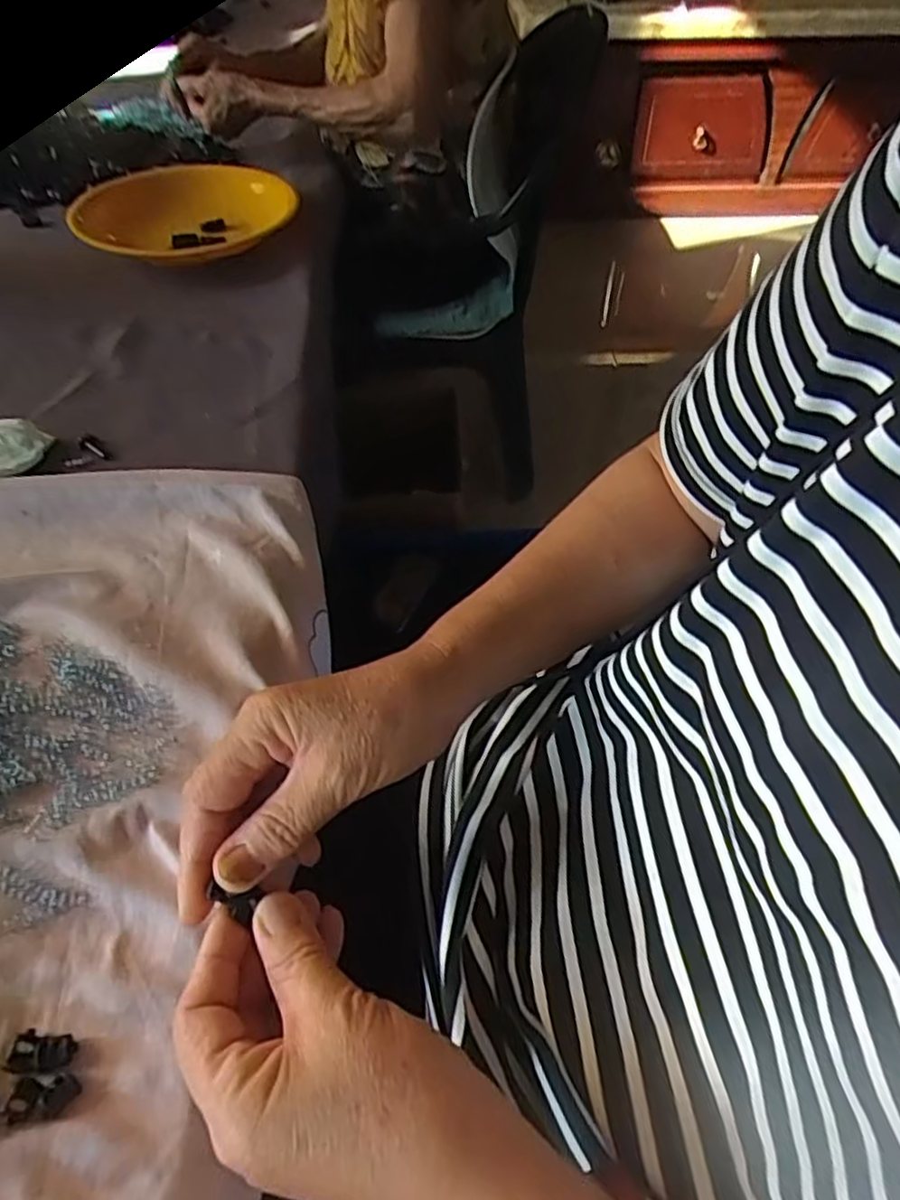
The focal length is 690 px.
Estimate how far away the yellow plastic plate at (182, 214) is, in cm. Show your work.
Opposite edges: (65, 217), (298, 209)
Actual size ≈ 26.8 cm
Size in pixels = √((298 − 65)² + (217 − 209)²) = 233 px
Depth = focal length × actual size ÷ size in pixels = 690 × 26.8 ÷ 233 = 79.4 cm
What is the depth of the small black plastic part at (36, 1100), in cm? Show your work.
Opposite edges: (5, 1101), (80, 1095)
Actual size ≈ 3.1 cm
Size in pixels = √((80 − 5)² + (1101 − 1095)²) = 75 px
Depth = focal length × actual size ÷ size in pixels = 690 × 3.1 ÷ 75 = 28.5 cm
